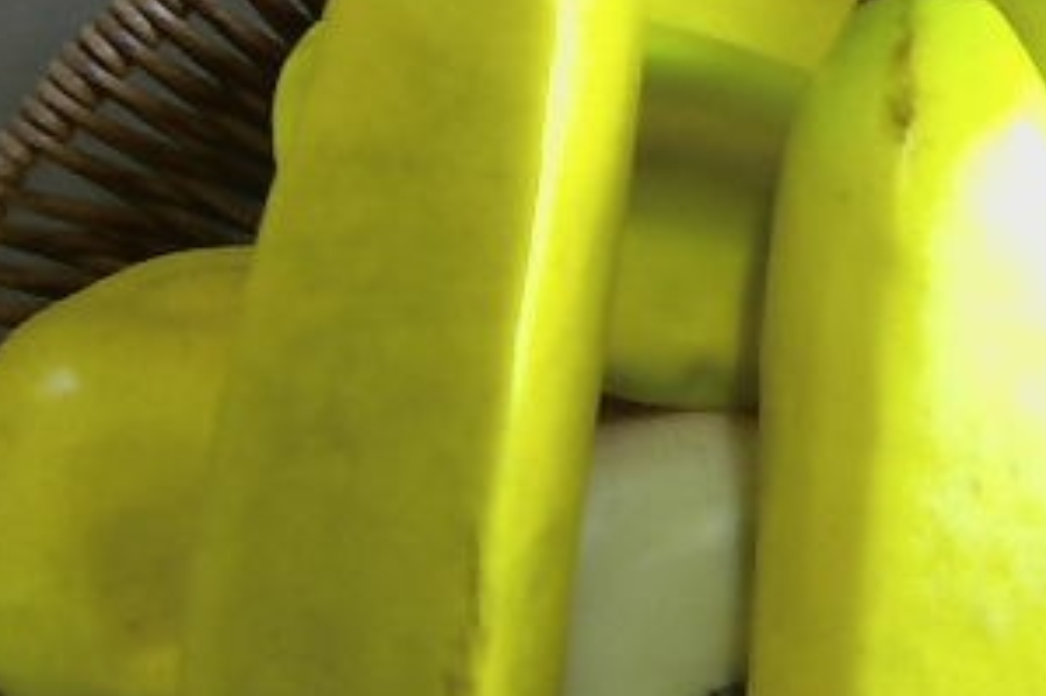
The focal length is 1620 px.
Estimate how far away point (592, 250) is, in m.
0.182
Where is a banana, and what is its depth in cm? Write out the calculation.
Location: (397, 463)
Edges: (231, 353), (596, 393)
Size in pixels = sqrt((596 - 231)**2 + (393 - 353)**2) = 367 px
Actual size ~ 4.1 cm
Depth = focal length * actual size / size in pixels = 1620 * 4.1 / 367 = 18.1 cm
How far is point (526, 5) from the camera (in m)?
0.179
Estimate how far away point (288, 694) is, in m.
0.172
